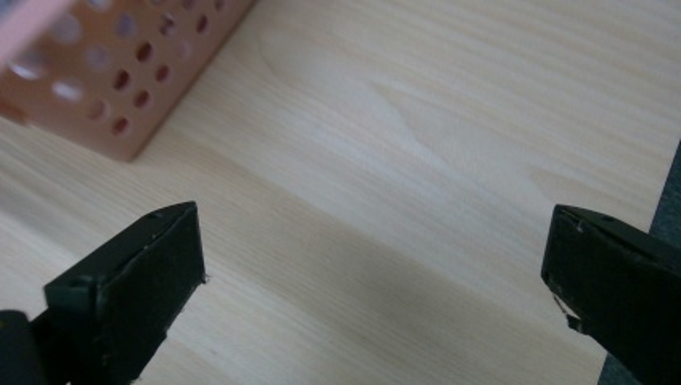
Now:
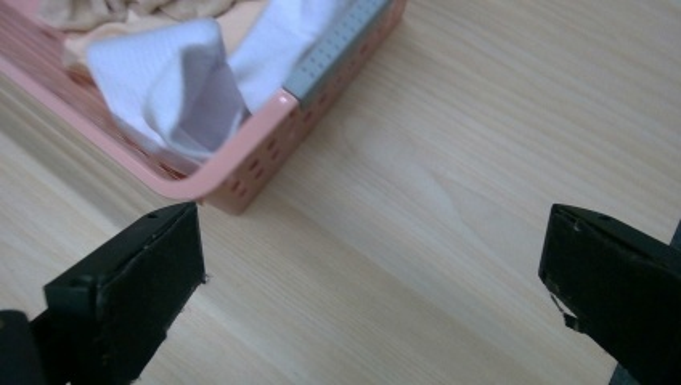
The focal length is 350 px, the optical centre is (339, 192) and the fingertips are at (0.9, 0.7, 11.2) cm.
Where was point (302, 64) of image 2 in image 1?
out of view
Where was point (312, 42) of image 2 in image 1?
out of view
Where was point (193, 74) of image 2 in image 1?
out of view
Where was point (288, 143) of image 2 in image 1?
[185, 63]
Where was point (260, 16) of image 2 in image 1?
out of view
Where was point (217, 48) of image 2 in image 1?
out of view
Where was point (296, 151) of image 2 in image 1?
[201, 77]
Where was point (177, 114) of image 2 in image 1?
out of view
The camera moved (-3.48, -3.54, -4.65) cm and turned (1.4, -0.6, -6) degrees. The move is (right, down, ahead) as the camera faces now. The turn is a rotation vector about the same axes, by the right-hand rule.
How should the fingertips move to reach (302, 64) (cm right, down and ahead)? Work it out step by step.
Same point in image 1: out of view, so can't triangulate
Estimated depth ~ 15.1 cm
Right of the camera = (x - centre x) * depth / focal length = (302 - 339) * 15.1 / 350 = -1.6 cm
Down from the camera = (y - centre y) * depth / focal length = (64 - 192) * 15.1 / 350 = -5.5 cm
Offset = (right, down, depth) - fingertips = (-1.6, -5.5, 15.1) - (0.9, 0.7, 11.2) = (-2.5, -6.2, 3.9) cm
Would closing now pinch that exact spot? no
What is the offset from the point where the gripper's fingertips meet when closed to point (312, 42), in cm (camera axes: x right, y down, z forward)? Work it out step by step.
Same point in image 1: out of view, so can't triangulate
Estimated depth ~ 16.7 cm
Right of the camera = (x - centre x) * depth / focal length = (312 - 339) * 16.7 / 350 = -1.3 cm
Down from the camera = (y - centre y) * depth / focal length = (42 - 192) * 16.7 / 350 = -7.2 cm
Offset = (right, down, depth) - fingertips = (-1.3, -7.2, 16.7) - (0.9, 0.7, 11.2) = (-2.2, -7.9, 5.5) cm
Would closing now pinch that exact spot? no
